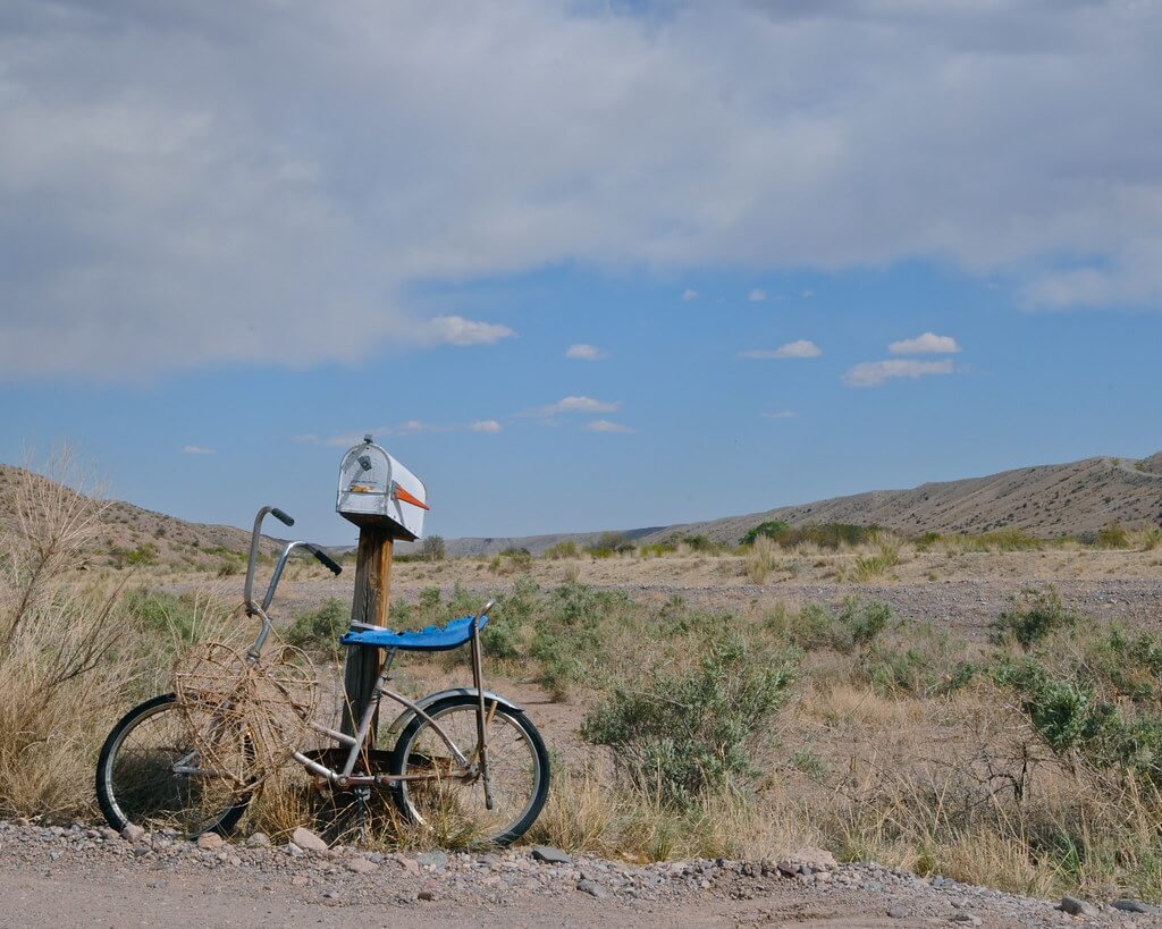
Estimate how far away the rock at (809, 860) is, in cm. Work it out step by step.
Opposite edges: (788, 855), (837, 864)
Real size ≈ 25.9 cm
Apparent size = √((837 - 788)² + (864 - 855)²) = 50 px
Focal length ≈ 1190 px
Depth = focal length · real size / apparent size = 1190 · 25.9 / 50 = 616.4 cm
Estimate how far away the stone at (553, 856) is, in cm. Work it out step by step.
Opposite edges: (531, 853), (571, 858)
Real size ≈ 21.2 cm
Apparent size = √((571 - 531)² + (858 - 853)²) = 40 px
Depth = focal length · real size / apparent size = 1190 · 21.2 / 40 = 630.7 cm
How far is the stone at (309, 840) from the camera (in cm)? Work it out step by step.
Opposite edges: (293, 830), (325, 851)
Real size ≈ 19.8 cm
Apparent size = √((325 - 293)² + (851 - 830)²) = 38 px
Depth = focal length · real size / apparent size = 1190 · 19.8 / 38 = 620.1 cm
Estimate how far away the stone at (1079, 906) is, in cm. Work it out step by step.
Opposite edges: (1059, 901), (1097, 915)
Real size ≈ 18.8 cm
Apparent size = √((1097 - 1059)² + (915 - 901)²) = 40 px
Depth = focal length · real size / apparent size = 1190 · 18.8 / 40 = 559.3 cm
